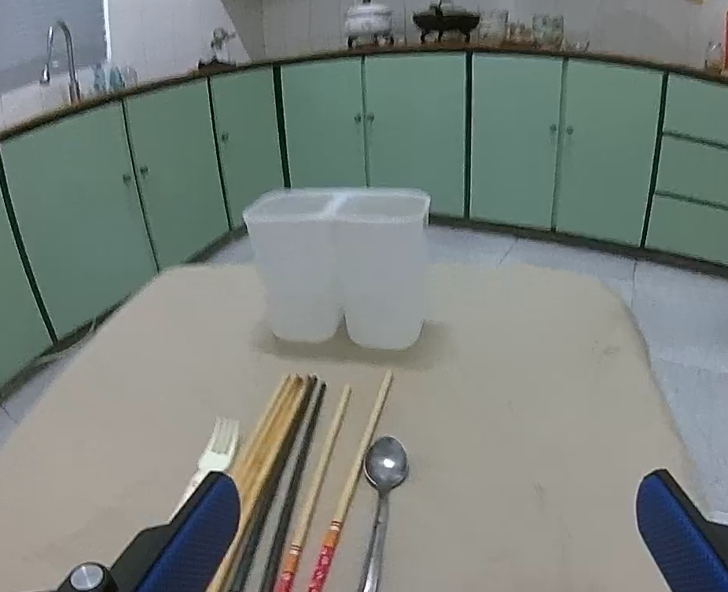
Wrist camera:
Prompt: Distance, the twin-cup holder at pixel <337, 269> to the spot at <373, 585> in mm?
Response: Just about 250 mm.

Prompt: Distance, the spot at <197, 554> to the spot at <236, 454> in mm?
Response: Just about 256 mm.

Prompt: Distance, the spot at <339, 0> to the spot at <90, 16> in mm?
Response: Just about 1333 mm.

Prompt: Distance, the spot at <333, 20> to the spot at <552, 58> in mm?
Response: Just about 1409 mm.

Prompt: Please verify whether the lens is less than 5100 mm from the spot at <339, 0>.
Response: yes

